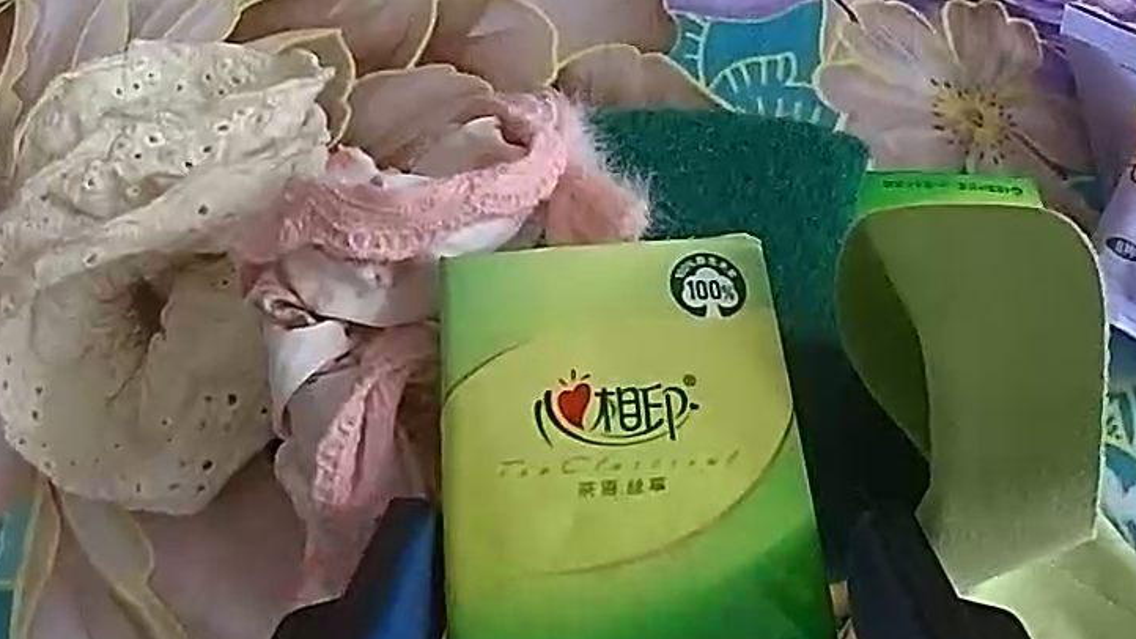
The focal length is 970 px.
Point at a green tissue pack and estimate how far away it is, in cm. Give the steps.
Location: (631, 540)
Endpoints: (442, 491), (803, 466)
Size in the image = √((803 - 442)² + (491 - 466)²) = 362 px
Actual size ≈ 4.5 cm
Depth = focal length · actual size / size in the image = 970 · 4.5 / 362 = 12.1 cm
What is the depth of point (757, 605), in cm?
11.0
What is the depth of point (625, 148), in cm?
18.1
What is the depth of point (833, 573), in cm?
12.5
